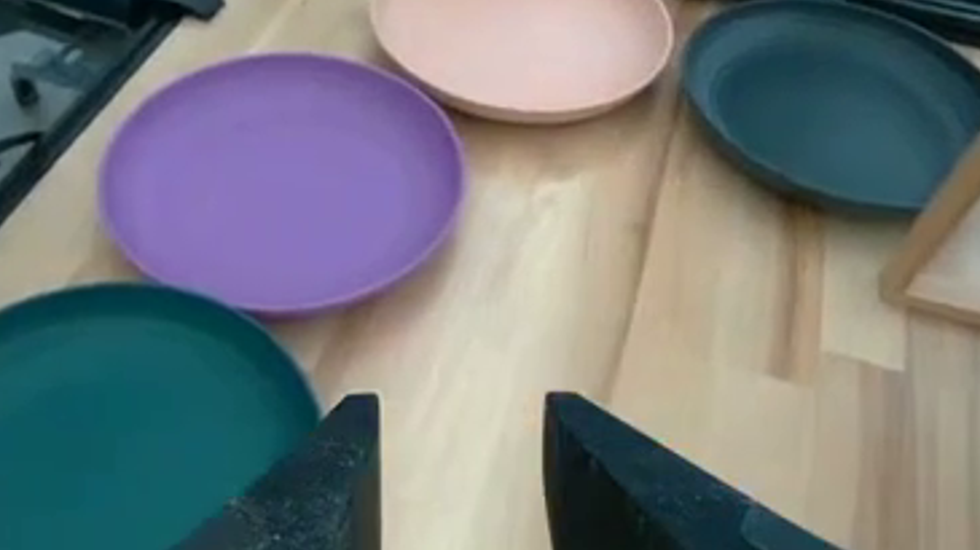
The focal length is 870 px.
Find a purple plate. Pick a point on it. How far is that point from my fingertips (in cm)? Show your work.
Where the fingertips would meet: at (473, 424), depth: about 10.9 cm
Purple plate: at (283, 165), depth: about 50.4 cm
Forward = object depth - fingertip depth = 50.4 - 10.9 = 39.5 cm
Right of the fingertips: about -7.2 cm
Down from the fingertips: about -8.4 cm
Distance = sqrt(forward^2 + right^2 + down^2) = sqrt(39.5^2 + (-7.2)^2 + (-8.4)^2) = 41.0 cm
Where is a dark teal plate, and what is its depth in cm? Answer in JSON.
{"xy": [839, 100], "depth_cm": 54.7}
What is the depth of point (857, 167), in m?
0.509
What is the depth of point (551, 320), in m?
0.443
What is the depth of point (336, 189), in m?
0.492
